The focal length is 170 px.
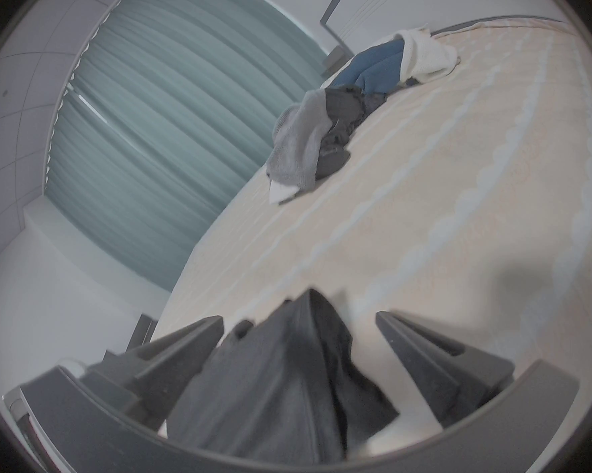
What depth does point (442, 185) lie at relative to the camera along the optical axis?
10.9cm

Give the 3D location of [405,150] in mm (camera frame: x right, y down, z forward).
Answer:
(124, -96, 162)

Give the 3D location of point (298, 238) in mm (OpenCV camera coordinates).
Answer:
(3, 3, 222)

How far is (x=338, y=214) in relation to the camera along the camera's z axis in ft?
0.627

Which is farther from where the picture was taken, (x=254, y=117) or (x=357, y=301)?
(x=254, y=117)

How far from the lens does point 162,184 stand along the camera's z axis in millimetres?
1351

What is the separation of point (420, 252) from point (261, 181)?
0.695 meters

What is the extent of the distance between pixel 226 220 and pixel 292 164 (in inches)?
24.98

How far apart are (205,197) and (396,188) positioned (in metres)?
1.697

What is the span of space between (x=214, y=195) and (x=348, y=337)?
5.547 ft

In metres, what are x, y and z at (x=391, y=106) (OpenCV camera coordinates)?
(0.177, -0.237, 0.246)

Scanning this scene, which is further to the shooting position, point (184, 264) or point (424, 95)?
point (184, 264)

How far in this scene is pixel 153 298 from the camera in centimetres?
189.5

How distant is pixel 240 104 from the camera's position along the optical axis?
1137mm

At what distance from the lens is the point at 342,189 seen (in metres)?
0.214

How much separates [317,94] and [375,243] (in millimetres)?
289

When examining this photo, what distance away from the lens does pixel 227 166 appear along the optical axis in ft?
4.582

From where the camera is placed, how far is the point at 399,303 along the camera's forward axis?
0.308 ft

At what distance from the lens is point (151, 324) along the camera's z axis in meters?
1.677

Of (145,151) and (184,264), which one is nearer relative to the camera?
(145,151)

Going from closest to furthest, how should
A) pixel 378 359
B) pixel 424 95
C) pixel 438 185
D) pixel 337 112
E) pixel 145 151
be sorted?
1. pixel 378 359
2. pixel 438 185
3. pixel 424 95
4. pixel 337 112
5. pixel 145 151

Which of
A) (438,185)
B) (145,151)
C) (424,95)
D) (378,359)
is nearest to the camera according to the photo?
(378,359)

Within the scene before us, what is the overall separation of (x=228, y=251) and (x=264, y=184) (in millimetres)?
298
